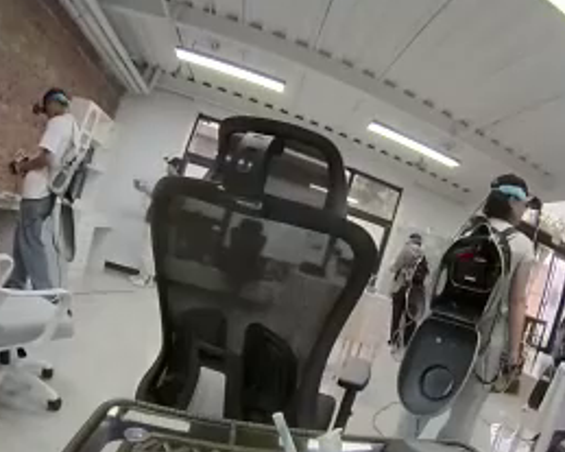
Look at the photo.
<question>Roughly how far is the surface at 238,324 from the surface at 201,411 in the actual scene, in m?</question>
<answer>0.17 m.</answer>
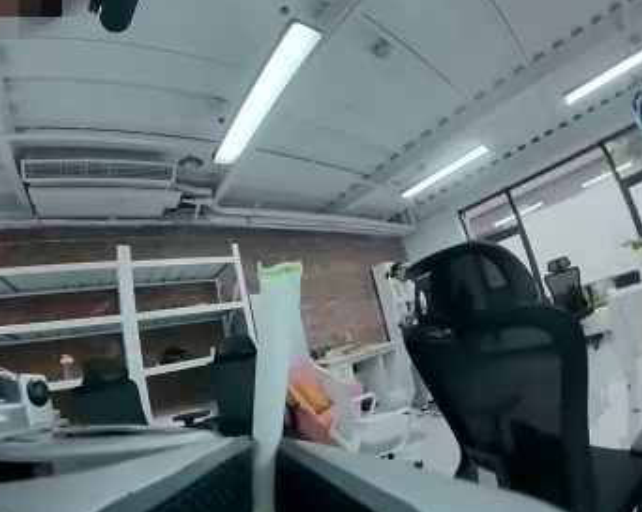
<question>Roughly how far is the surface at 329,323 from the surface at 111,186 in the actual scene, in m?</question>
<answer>2.15 m.</answer>
